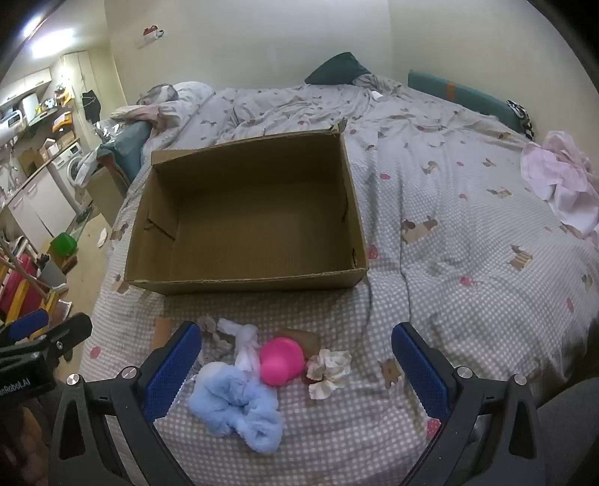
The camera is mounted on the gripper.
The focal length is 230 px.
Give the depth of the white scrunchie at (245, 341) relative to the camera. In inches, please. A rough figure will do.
about 9 inches
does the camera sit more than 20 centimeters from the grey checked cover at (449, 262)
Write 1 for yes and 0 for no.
1
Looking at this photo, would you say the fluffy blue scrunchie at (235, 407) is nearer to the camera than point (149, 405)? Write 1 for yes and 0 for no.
0
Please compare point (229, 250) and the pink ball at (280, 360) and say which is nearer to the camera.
the pink ball at (280, 360)
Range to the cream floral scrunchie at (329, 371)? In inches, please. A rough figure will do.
about 7 inches
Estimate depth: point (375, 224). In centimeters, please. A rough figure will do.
about 32 centimeters
